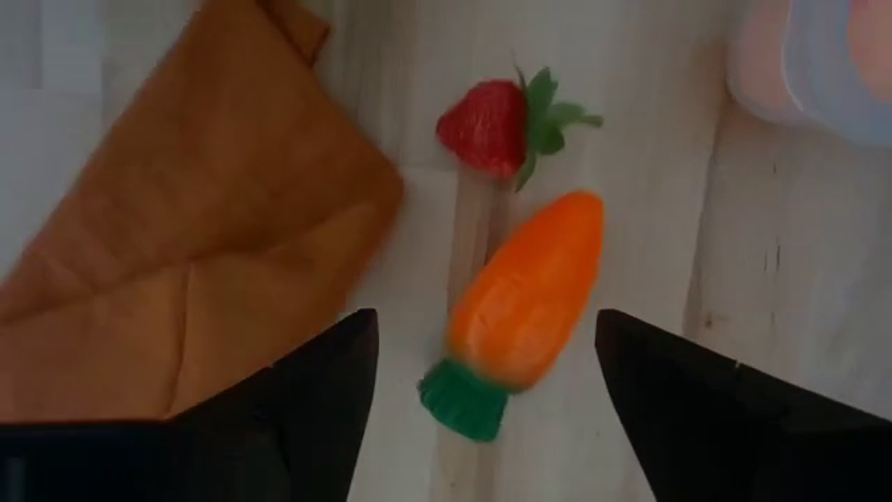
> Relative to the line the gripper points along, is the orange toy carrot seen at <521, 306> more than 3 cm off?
no
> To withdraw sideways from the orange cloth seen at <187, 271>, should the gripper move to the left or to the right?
right
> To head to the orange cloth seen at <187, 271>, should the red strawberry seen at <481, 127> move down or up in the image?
down
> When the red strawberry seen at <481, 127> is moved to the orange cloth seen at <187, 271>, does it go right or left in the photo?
left
